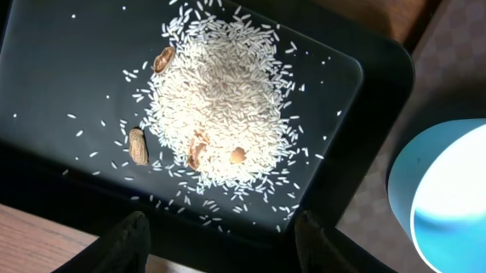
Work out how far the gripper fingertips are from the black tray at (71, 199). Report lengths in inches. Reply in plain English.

The separation between the fingertips and the black tray at (71, 199) measures 5.9 inches.

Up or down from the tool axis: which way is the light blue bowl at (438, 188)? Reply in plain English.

For pointing at the light blue bowl at (438, 188), the required vertical shift in the gripper's frame is down.

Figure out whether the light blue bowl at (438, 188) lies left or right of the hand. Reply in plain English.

Relative to my fingers, the light blue bowl at (438, 188) is on my right.

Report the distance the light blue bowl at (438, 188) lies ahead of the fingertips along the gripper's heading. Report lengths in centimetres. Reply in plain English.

The light blue bowl at (438, 188) lies ahead of the gripper tips, along the gripper axis, by 10.8 centimetres.

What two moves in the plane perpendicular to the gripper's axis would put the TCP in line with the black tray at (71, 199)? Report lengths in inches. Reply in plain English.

To center the black tray at (71, 199) on the tool axis, the gripper moves 4.2 inches to the left and 2.4 inches down.

